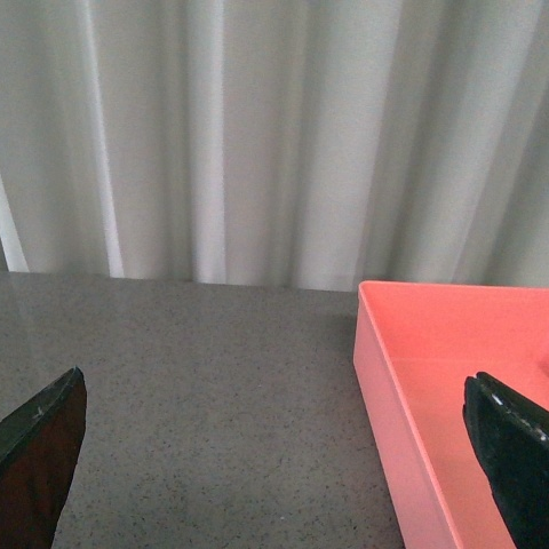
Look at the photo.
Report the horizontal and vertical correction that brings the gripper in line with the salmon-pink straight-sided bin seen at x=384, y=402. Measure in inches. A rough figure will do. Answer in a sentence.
Slide 5 inches right and 9 inches down.

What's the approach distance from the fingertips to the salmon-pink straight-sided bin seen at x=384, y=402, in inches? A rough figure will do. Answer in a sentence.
That'd be 9 inches.

